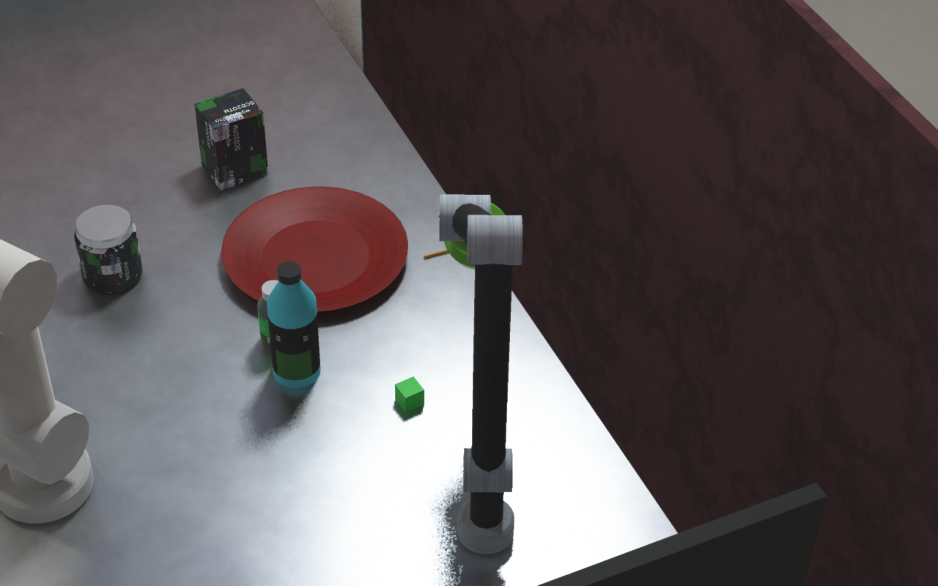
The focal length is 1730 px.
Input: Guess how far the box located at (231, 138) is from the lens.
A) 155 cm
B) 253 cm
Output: B)
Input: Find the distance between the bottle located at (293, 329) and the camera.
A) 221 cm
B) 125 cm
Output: A)
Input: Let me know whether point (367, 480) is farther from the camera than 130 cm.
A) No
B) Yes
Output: B)
